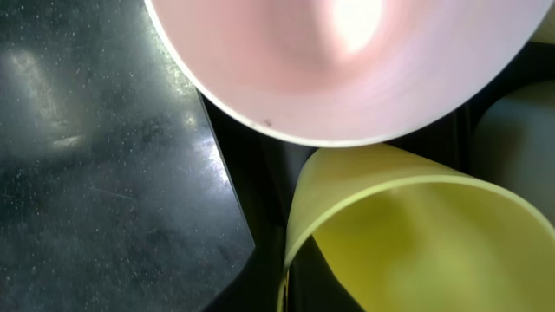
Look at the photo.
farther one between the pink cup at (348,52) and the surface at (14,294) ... The surface at (14,294)
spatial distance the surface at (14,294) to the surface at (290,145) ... 233 mm
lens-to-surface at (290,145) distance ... 150 mm
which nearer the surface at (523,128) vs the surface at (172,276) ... The surface at (523,128)
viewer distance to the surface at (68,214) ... 179 mm
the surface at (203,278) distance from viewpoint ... 187 mm
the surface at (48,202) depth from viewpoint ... 177 mm
